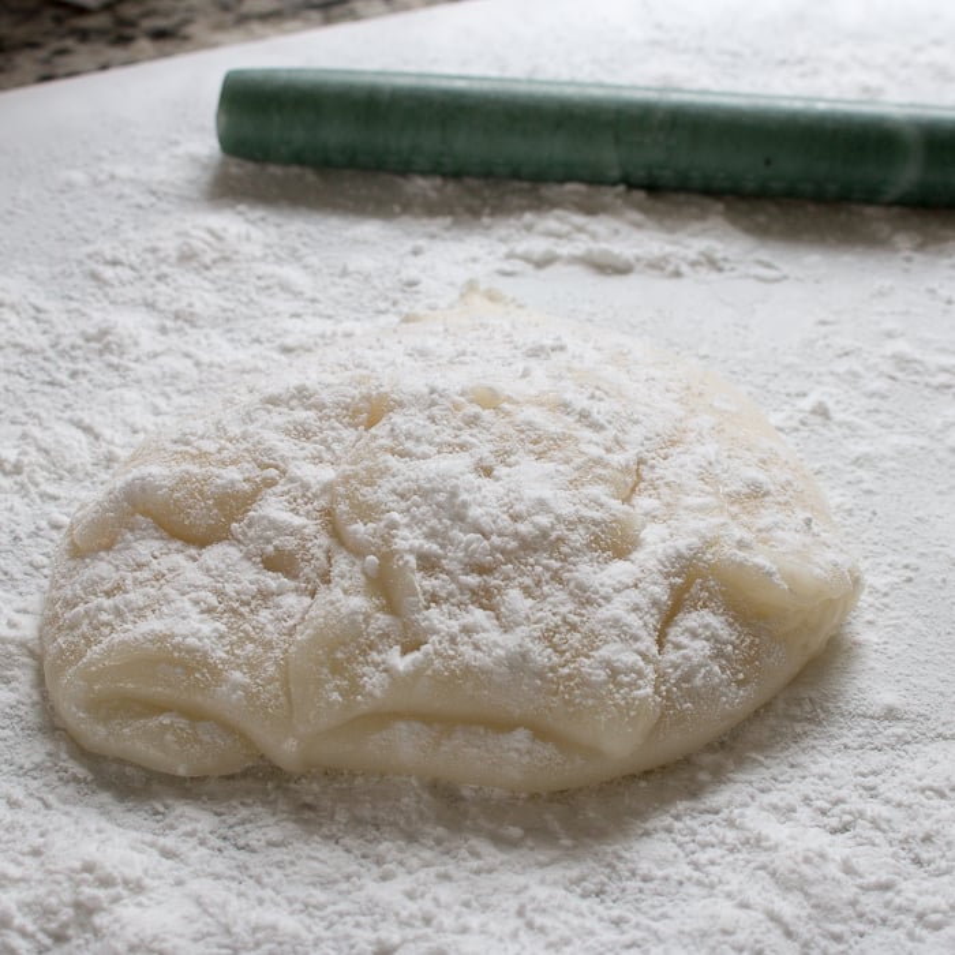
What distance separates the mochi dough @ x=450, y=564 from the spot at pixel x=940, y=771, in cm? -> Approximately 11.3 centimetres
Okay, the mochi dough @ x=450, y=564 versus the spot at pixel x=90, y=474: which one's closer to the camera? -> The mochi dough @ x=450, y=564
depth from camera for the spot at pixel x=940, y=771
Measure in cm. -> Approximately 44.0 centimetres
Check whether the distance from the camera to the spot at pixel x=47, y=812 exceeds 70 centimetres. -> No
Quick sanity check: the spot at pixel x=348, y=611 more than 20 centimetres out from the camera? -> Yes
